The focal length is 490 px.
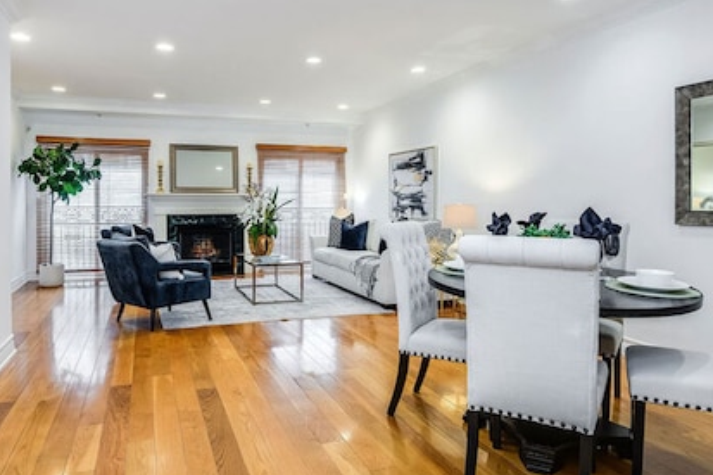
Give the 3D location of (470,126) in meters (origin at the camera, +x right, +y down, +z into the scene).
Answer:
(1.25, -1.26, 5.67)

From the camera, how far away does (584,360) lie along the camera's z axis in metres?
1.85

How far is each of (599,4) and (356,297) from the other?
375 cm

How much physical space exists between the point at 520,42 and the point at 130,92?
475 centimetres

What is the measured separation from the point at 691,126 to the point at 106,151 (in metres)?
6.98

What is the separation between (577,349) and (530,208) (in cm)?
324

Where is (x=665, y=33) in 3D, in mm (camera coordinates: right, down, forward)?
(2186, -1473, 3747)

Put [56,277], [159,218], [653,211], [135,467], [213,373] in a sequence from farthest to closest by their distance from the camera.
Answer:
[159,218] → [56,277] → [653,211] → [213,373] → [135,467]

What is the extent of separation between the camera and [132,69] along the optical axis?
5.14 metres

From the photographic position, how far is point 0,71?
3.17 metres

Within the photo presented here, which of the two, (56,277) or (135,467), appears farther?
(56,277)

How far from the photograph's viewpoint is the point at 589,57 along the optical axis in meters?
4.30

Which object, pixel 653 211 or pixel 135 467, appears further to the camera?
pixel 653 211

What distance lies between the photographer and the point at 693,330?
371 centimetres

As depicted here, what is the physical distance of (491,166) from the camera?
5.38 metres

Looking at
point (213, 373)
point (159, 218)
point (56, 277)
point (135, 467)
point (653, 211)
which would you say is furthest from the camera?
point (159, 218)

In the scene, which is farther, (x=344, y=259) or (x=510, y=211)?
(x=344, y=259)

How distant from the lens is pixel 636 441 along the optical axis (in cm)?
218

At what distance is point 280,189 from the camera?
26.8ft

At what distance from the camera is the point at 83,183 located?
660 cm

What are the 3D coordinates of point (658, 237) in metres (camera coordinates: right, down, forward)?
(2.15, -0.01, 3.84)

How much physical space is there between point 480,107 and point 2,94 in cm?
453

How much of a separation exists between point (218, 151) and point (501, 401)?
264 inches
